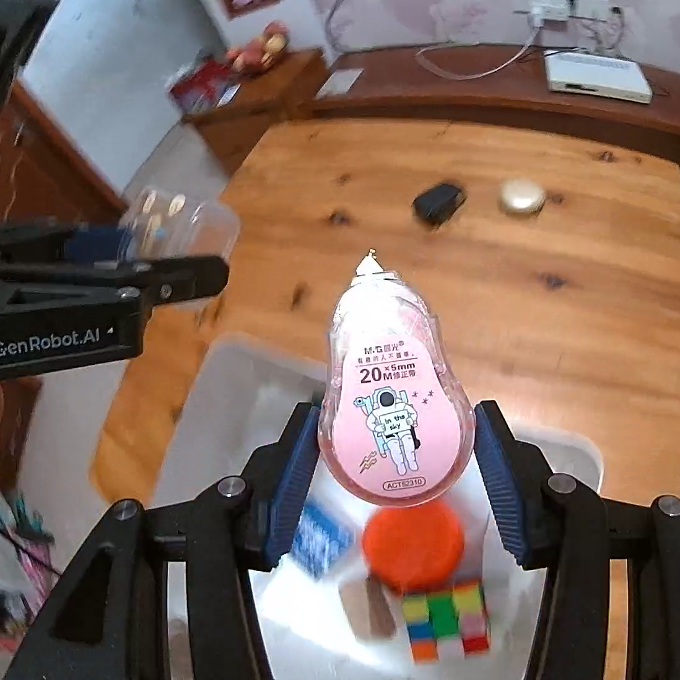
Operator: A horizontal line sweeps down the photo from the top edge. Which of the colour cube seen at (445, 622) or the pink correction tape does it touch first?
Robot: the pink correction tape
Operator: With 12 o'clock as straight ahead, which is closer to the direction of the colour cube seen at (445, 622) for a viewer in front of the camera looking back at it: 9 o'clock or 3 o'clock?
Robot: 9 o'clock
Operator: Calling sorted(objects, key=lambda o: o.y) on pixel coordinates with y pointing down, which is last, the pink correction tape or the colour cube seen at (445, 622)?
Robot: the colour cube
Operator: In a depth map where nearer surfaces are rendered brighter, which of the colour cube seen at (445, 622) or the pink correction tape would appear darker?
Robot: the colour cube
